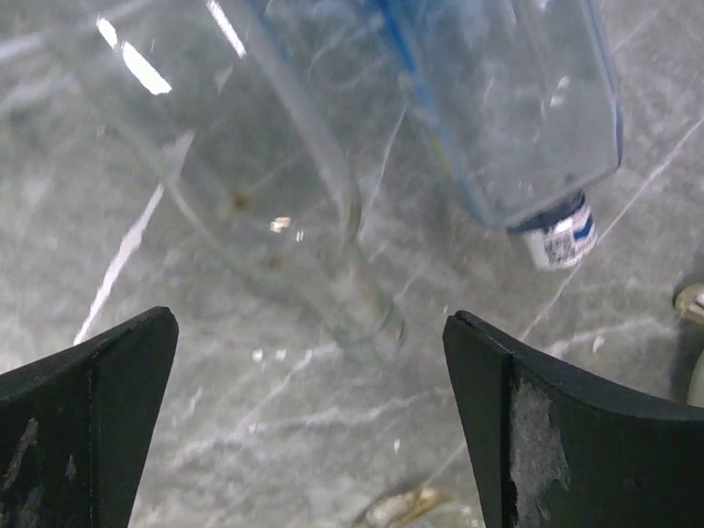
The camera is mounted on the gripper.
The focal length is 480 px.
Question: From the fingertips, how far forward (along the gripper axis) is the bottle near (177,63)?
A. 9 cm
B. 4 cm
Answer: A.

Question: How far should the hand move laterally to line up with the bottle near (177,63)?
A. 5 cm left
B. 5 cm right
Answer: A.

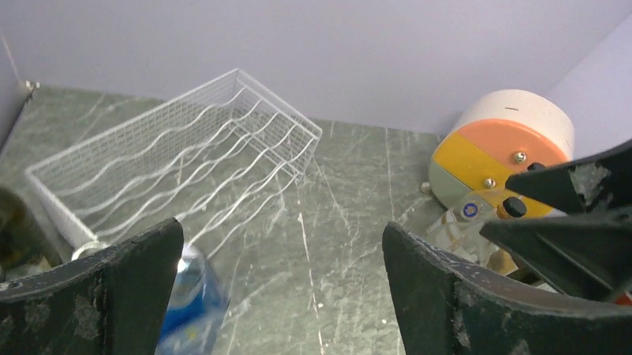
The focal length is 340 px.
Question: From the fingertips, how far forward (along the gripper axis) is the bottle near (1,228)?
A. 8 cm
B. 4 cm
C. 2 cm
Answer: A.

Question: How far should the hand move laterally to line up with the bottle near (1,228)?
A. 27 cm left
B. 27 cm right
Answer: A.

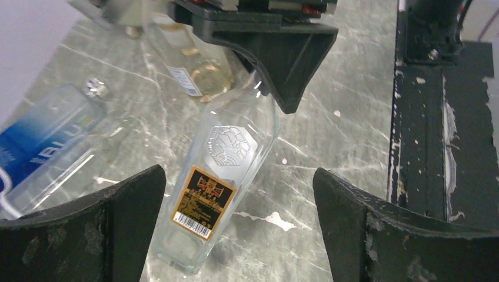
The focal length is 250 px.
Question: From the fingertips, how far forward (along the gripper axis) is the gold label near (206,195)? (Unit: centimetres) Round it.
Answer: 3 cm

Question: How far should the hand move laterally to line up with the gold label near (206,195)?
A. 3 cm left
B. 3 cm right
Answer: A.

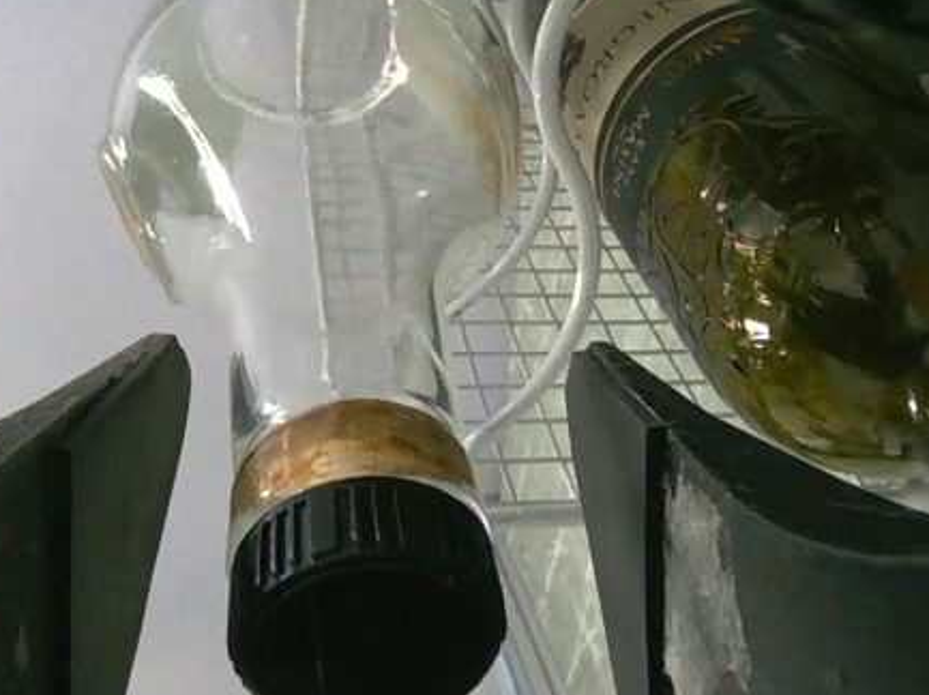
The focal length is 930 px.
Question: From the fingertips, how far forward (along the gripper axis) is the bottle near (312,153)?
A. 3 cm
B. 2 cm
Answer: A.

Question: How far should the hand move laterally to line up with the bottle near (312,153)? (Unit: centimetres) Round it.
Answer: 1 cm left

